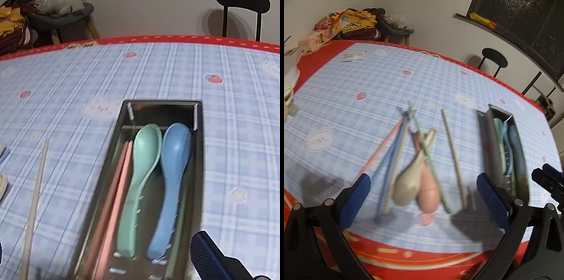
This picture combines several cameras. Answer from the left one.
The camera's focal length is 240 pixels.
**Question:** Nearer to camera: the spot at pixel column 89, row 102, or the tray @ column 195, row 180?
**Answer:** the tray @ column 195, row 180

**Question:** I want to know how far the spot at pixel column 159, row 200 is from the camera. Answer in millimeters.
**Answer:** 235 millimeters

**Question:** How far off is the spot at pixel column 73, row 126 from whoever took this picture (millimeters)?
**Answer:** 332 millimeters

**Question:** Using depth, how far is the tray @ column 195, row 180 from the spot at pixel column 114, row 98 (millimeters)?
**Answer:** 209 millimeters

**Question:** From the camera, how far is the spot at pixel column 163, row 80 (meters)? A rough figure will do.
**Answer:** 0.38 meters

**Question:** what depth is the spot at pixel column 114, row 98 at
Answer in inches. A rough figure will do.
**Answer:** 14 inches

